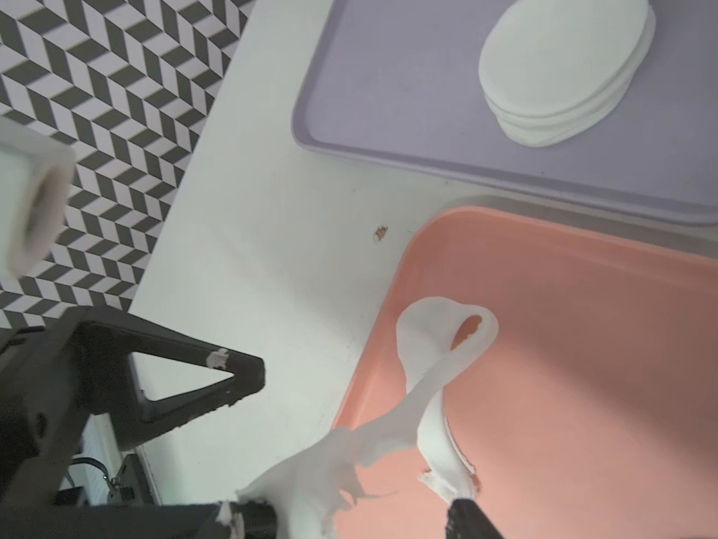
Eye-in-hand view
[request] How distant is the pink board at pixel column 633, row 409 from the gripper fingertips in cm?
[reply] approx. 13.3 cm
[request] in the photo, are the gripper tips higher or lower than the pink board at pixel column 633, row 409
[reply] lower
